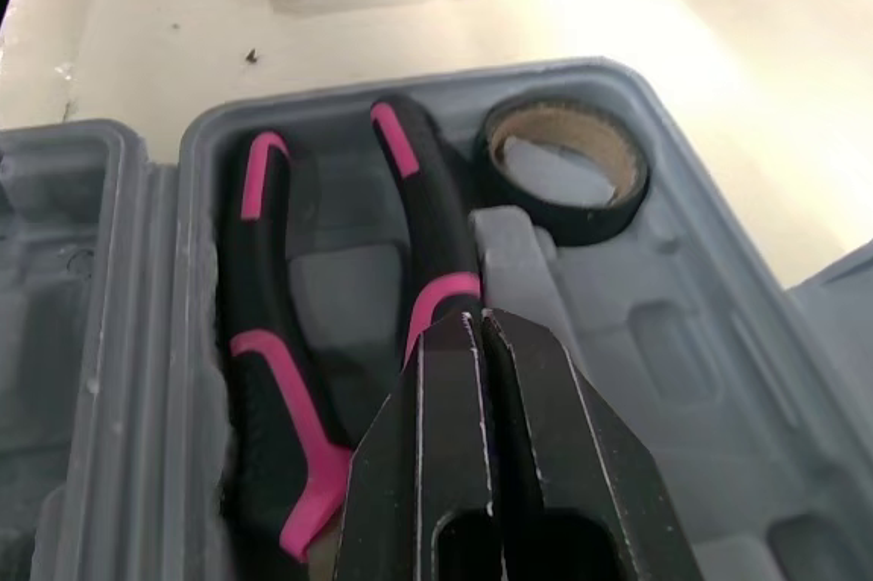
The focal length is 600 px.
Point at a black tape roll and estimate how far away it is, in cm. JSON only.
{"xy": [548, 122], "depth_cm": 15.4}
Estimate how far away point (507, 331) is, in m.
0.080
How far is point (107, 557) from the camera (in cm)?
9.4
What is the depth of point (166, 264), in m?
0.125
